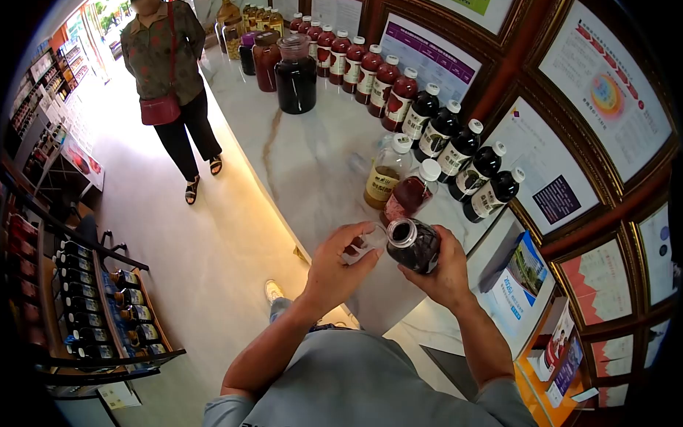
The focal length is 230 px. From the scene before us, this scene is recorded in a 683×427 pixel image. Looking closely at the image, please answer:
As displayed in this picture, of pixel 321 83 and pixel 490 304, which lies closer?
pixel 490 304

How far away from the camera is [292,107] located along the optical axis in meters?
0.737

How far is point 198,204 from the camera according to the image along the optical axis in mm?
1407

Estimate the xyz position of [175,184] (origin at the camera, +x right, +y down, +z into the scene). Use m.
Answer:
(-1.106, -0.187, 1.200)

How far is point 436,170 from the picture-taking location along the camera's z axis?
0.385m

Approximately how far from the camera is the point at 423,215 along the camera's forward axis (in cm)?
65.5

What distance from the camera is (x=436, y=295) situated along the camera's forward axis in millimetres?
322

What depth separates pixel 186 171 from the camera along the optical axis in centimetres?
132.2

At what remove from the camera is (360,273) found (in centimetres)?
29.4

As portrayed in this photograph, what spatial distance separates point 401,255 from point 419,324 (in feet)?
2.708

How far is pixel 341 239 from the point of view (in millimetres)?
294

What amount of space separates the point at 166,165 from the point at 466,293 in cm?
167.3

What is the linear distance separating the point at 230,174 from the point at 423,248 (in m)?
1.537

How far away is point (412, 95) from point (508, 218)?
0.526 m

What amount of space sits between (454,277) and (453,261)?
0.025 m

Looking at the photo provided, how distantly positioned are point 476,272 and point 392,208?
0.337 meters

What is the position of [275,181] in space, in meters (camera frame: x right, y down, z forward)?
(-0.191, -0.091, 0.633)

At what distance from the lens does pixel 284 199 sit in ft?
1.991

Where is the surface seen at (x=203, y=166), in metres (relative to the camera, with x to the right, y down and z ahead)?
(-1.045, -0.348, 1.464)
